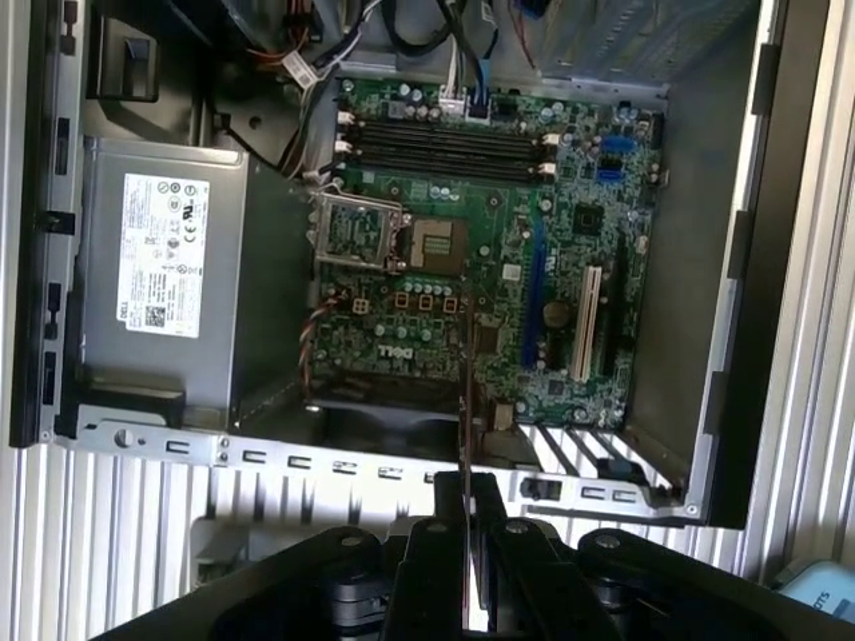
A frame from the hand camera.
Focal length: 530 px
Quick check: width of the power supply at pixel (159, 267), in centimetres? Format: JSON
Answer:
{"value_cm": 14.6}
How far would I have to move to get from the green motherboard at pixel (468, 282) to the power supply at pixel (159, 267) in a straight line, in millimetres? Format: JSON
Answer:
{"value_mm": 216}
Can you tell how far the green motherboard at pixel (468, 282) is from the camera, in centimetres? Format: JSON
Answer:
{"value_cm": 40.2}
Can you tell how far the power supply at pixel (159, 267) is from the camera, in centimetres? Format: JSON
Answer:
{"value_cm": 26.3}
